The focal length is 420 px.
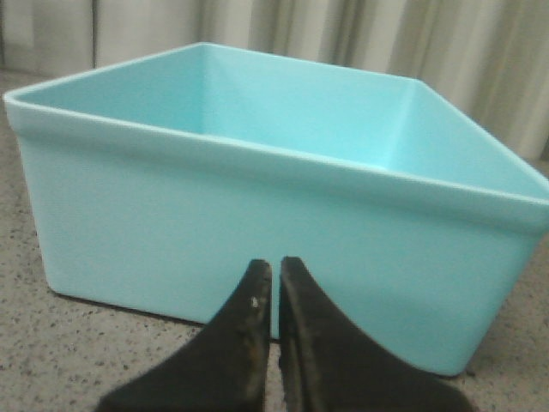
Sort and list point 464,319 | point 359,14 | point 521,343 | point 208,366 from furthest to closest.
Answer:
point 359,14 → point 521,343 → point 464,319 → point 208,366

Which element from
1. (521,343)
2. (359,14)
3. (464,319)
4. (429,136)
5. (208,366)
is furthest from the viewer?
(359,14)

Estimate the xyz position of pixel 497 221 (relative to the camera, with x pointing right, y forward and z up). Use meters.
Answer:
(0.090, 0.172, -0.013)

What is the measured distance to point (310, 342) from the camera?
0.072m

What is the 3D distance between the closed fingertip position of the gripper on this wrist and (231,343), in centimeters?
4.9

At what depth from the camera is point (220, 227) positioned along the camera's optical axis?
19.1 centimetres

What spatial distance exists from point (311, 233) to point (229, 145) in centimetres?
5.3

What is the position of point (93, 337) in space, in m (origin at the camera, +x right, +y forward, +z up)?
(-0.087, 0.205, -0.072)

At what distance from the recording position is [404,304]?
196 millimetres

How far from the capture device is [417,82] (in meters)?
0.435

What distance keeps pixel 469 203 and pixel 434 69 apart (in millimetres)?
521

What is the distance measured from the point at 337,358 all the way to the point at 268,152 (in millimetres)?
115

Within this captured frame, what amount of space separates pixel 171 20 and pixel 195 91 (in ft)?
0.723

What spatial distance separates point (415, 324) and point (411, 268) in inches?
1.28

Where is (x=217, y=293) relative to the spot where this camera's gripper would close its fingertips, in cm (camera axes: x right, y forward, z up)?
(-2.8, 9.2, -1.9)

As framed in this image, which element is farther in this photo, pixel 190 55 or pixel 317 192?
pixel 190 55

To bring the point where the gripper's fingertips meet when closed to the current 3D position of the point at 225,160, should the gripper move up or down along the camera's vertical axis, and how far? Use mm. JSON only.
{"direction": "up", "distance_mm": 45}

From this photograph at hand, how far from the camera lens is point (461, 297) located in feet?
0.625

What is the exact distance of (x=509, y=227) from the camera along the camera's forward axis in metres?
0.173

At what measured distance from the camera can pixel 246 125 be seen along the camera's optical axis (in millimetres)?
478

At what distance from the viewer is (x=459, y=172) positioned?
26.8 centimetres

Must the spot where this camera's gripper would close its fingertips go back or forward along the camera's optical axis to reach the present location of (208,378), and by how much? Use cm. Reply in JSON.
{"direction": "back", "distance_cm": 6.0}

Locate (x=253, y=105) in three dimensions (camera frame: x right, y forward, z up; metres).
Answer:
(-0.024, 0.469, 0.093)

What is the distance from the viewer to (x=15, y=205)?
0.300 m

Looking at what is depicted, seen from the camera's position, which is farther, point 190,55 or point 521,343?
point 190,55

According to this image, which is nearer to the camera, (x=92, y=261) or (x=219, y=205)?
(x=219, y=205)
